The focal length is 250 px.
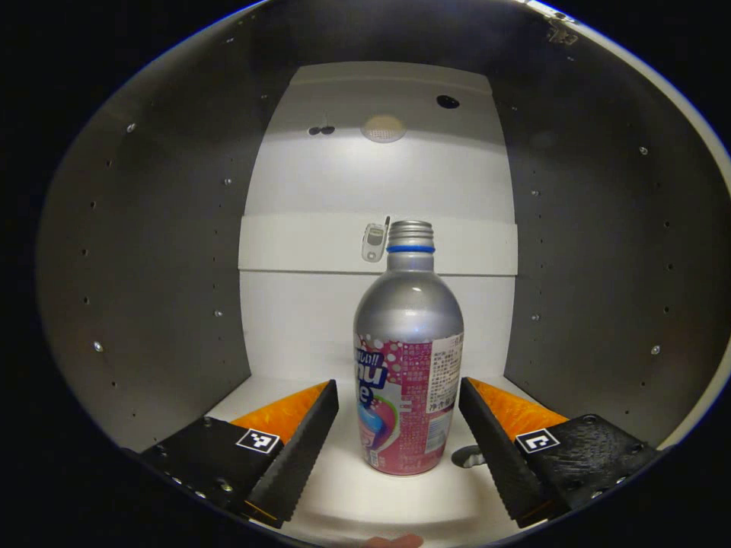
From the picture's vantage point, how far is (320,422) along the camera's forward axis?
107 mm

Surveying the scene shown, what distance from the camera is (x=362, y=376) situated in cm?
12.4

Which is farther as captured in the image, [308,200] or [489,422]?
[308,200]

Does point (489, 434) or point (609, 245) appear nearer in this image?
point (489, 434)

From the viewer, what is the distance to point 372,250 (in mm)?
285

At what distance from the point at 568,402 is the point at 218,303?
14.83 inches

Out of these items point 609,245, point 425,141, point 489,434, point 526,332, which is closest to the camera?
point 489,434

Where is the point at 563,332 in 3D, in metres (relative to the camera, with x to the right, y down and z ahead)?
(0.178, 0.063, 0.163)

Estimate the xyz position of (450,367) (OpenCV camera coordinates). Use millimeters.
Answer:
(44, 58, 115)

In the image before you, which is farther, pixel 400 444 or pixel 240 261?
pixel 240 261

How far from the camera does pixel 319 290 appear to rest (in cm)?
29.1

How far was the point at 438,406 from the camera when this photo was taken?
0.113 metres

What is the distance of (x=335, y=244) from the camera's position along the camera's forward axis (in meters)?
0.288

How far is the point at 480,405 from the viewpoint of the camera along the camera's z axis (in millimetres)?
102

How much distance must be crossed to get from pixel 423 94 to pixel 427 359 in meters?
0.411

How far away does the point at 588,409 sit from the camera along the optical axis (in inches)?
4.03

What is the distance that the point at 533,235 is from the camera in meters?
0.224

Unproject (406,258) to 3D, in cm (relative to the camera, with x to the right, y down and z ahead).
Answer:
(2.3, -1.0, 13.4)

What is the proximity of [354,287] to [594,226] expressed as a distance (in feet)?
0.852

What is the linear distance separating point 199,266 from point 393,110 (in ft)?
1.114

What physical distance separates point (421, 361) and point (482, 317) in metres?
0.209

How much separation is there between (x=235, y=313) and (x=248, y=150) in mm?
244

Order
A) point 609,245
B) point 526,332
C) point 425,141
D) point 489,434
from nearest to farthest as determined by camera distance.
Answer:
point 489,434 → point 609,245 → point 526,332 → point 425,141
